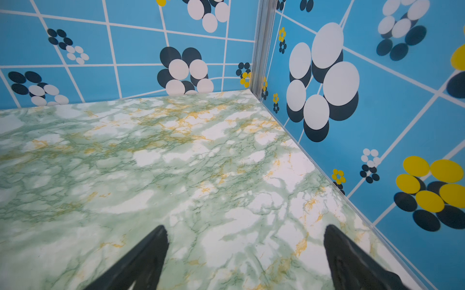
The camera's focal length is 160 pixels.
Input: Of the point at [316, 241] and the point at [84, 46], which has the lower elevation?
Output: the point at [316, 241]
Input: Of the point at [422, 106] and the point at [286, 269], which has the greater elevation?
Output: the point at [422, 106]
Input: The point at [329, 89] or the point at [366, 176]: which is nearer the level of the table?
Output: the point at [366, 176]
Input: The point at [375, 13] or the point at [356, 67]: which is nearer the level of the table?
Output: the point at [356, 67]
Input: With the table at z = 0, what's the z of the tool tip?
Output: 13.7 cm
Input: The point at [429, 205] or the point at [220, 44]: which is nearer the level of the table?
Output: the point at [429, 205]
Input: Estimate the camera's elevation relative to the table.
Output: 23.6 cm
